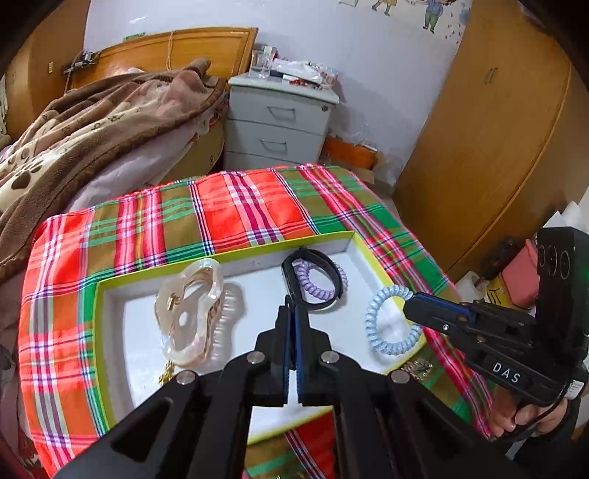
By what amount is the surface at (133,105) deeper than the surface at (207,272)? Answer: 15.9 inches.
From where this photo was taken, how far away is the surface at (212,185)? Answer: 11.6 inches.
Give me the depth of the surface at (157,387). Answer: 5.4 inches.
Depth to the surface at (309,252), please. Answer: 9.1 inches.
Going by depth from the camera, is the surface at (140,102) the nearer one relative to the surface at (354,347)? Answer: No.
What is the Euclidean distance between the surface at (140,102) and the surface at (309,252)? Answer: 36.8 inches.
Determine the distance from the surface at (157,387) to the surface at (133,105). Answer: 38.3 inches.
